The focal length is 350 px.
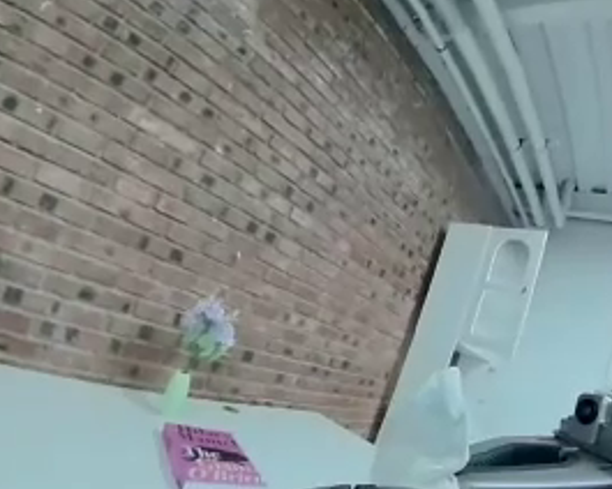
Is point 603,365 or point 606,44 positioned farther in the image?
point 603,365

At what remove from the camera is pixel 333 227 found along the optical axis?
148.3 centimetres

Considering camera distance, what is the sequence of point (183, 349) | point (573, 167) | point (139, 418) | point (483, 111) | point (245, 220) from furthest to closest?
point (573, 167) > point (483, 111) > point (245, 220) > point (183, 349) > point (139, 418)

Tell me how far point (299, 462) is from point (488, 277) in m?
1.393

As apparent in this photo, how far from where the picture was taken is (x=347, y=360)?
1602 millimetres

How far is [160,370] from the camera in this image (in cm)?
102.6

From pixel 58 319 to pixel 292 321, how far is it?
0.817 metres

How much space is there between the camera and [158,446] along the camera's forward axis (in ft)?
2.179

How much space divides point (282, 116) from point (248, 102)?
5.75 inches

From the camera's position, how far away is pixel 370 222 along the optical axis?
5.345ft

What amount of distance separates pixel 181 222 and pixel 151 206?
103 millimetres

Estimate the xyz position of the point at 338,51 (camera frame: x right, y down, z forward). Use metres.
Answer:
(0.118, -0.809, 1.412)

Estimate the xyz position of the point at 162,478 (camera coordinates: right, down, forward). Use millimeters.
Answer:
(-284, 424, 544)

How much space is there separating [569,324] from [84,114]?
10.134ft

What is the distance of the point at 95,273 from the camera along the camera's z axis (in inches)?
35.67

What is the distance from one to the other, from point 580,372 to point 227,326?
2605 millimetres

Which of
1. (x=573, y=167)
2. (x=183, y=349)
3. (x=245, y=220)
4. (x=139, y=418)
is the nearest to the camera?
(x=139, y=418)

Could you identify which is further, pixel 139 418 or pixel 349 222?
pixel 349 222

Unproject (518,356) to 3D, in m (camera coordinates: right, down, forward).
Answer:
(1.662, 0.834, 2.317)

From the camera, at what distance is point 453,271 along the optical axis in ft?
6.047

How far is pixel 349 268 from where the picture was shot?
156.6 cm

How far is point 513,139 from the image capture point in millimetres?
1954
